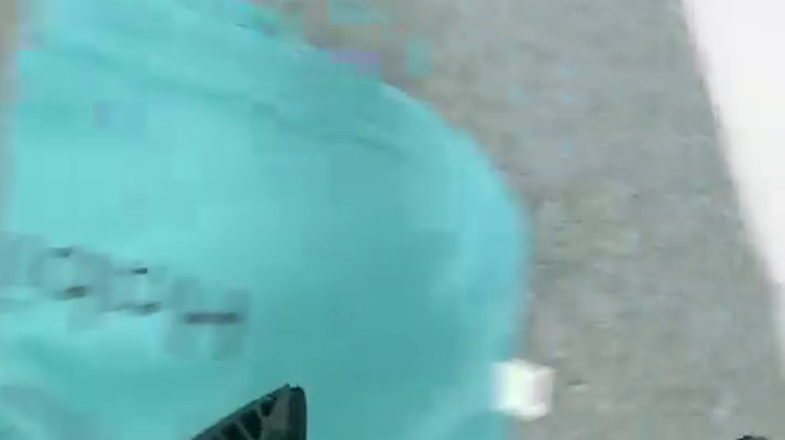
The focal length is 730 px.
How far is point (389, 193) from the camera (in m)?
0.31
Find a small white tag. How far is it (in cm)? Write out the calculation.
Location: (521, 380)
Opposite edges: (523, 361), (523, 418)
Size in the image = 418 - 361 = 57 px
Physical size ~ 2.4 cm
Distance from the camera = focal length * physical size / size in the image = 730 * 2.4 / 57 = 30.7 cm
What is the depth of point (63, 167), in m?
0.26
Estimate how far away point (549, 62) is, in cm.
36.6
